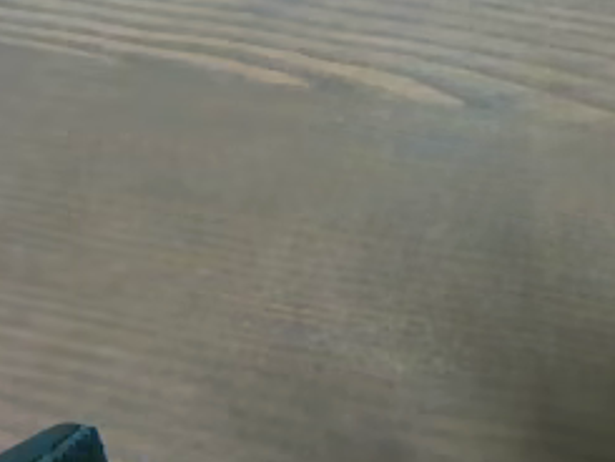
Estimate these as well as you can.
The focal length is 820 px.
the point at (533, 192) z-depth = 27.8 cm.
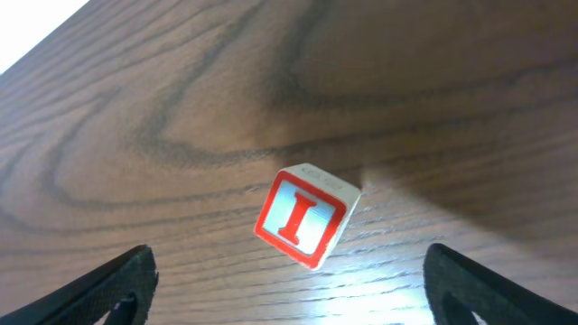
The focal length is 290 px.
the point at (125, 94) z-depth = 18.2 cm.
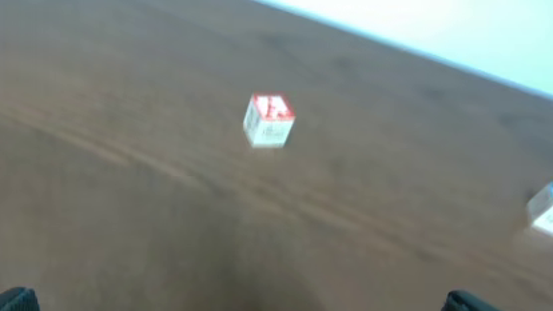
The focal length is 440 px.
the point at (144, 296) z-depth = 24.3 cm.
